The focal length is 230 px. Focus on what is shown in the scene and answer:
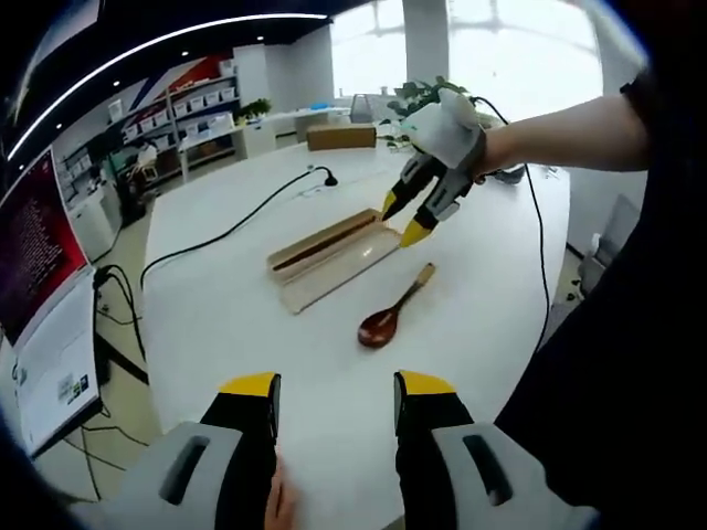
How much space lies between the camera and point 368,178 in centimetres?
64.7

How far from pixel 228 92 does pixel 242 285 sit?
5583 mm

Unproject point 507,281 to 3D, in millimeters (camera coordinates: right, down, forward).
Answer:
(281, 23, 331)

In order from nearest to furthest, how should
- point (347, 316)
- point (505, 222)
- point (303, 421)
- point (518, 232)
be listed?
1. point (303, 421)
2. point (347, 316)
3. point (518, 232)
4. point (505, 222)

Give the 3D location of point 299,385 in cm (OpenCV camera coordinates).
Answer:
(-5.0, 13.4, 23.7)

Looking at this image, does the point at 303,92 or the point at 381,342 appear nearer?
the point at 381,342

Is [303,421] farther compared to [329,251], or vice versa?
[329,251]

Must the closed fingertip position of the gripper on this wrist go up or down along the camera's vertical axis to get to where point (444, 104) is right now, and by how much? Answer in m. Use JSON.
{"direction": "up", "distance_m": 0.205}

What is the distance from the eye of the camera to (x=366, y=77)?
286.4 cm

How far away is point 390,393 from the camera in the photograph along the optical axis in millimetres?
226

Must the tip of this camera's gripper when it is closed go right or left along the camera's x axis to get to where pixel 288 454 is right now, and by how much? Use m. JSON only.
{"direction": "left", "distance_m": 0.054}

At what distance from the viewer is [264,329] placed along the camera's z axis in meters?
0.29

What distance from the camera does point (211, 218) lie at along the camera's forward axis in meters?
0.54

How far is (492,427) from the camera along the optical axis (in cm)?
5.2

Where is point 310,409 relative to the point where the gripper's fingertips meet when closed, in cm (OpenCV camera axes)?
(-3.3, 10.1, 9.2)

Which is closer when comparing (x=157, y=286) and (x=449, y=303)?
(x=449, y=303)

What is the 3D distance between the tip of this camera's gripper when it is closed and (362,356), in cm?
15.1

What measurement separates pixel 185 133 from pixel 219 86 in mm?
1281

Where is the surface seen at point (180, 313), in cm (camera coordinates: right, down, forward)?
(-27.1, 7.5, 31.3)

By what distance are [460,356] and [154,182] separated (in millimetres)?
5354

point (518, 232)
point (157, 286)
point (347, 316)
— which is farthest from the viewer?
point (518, 232)

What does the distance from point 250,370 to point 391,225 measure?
361 mm

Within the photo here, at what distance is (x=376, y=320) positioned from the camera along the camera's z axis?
0.28m

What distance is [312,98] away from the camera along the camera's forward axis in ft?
12.81

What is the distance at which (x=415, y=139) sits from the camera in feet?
0.66

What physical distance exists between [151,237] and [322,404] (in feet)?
2.11

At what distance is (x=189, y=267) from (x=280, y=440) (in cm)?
36.6
